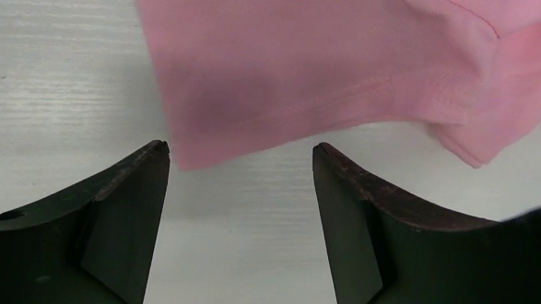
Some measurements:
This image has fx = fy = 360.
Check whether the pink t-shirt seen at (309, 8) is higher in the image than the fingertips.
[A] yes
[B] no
A
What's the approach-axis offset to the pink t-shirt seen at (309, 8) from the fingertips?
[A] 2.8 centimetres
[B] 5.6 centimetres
B
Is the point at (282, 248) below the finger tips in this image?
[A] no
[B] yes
B
